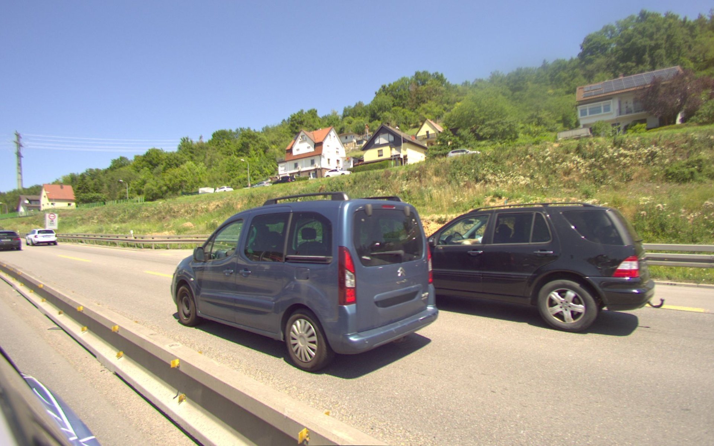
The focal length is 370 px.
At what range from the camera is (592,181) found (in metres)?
27.1

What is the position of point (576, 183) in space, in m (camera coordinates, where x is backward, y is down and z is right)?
(-27.11, -2.71, 16.46)

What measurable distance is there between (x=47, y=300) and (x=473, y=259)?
24.3 feet

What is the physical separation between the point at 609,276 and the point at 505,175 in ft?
90.9

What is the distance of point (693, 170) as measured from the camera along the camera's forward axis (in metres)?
24.0

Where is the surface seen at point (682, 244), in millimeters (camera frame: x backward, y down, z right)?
(-4382, 259, 3916)

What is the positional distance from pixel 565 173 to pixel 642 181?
4.77m

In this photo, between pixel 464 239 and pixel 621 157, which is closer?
pixel 464 239

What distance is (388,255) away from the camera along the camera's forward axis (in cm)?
309

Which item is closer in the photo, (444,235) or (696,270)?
(444,235)

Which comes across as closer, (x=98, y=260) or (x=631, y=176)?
(x=98, y=260)

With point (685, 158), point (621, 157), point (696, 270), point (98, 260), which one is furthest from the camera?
point (621, 157)

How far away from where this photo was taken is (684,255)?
14.1ft

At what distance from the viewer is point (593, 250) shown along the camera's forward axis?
4872 millimetres

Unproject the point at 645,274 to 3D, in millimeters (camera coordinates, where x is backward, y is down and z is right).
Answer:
(-4520, 630, 3574)

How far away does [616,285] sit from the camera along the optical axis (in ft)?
15.6

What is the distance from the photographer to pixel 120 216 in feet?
226

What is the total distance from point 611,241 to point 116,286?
10582 mm

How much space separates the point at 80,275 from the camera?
1187 centimetres

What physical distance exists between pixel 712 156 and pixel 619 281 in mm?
28763

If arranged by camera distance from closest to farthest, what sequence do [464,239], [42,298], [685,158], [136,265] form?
[464,239] → [42,298] → [136,265] → [685,158]

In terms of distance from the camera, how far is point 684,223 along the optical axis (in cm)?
444

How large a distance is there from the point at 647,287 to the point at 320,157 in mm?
73814
